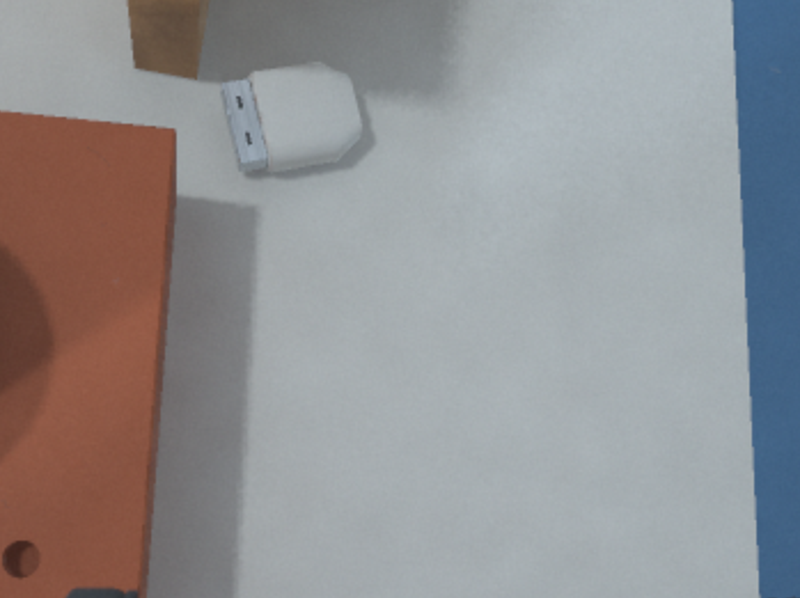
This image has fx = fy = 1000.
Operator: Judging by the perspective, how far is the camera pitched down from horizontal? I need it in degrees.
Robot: ~72°
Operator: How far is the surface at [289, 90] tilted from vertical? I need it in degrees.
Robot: ~90°
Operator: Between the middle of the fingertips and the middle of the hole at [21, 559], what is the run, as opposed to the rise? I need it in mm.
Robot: ~55 mm
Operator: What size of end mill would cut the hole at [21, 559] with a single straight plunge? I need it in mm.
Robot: ~6 mm
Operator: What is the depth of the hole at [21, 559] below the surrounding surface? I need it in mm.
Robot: ~5 mm
